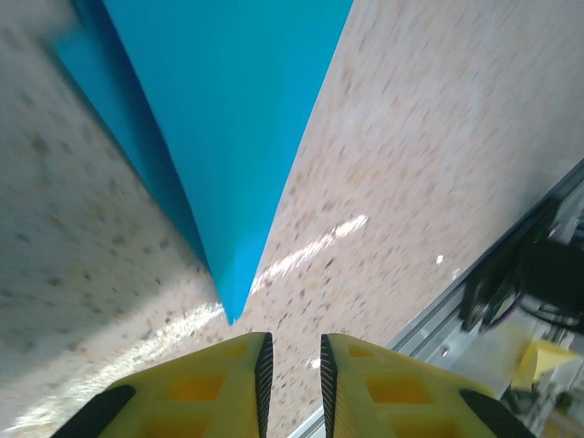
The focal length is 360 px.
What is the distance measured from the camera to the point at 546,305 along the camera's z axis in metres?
0.357

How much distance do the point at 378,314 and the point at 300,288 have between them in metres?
0.081

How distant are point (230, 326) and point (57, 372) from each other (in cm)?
5.4

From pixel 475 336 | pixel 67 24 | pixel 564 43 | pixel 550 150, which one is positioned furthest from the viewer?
pixel 475 336

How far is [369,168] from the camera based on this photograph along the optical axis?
0.151 metres

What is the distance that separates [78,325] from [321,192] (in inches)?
3.51

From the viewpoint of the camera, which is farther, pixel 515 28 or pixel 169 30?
pixel 515 28

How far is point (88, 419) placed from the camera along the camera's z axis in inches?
2.12

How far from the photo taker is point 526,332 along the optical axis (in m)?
0.644

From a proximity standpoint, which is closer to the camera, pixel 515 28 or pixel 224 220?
pixel 224 220

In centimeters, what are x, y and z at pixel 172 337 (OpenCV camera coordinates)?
(-3.8, 3.8, 11.4)

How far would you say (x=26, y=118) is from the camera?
0.228 feet

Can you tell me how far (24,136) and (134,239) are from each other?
0.112ft

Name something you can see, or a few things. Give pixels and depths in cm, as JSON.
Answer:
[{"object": "paper", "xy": [228, 119], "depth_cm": 9.8}, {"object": "rail", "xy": [438, 319], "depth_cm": 28.6}]

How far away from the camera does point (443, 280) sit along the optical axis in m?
0.263

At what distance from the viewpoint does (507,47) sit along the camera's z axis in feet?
0.647

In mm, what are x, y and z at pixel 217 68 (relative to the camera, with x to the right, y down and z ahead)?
(-19, -38, 91)

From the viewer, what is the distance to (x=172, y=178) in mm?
93
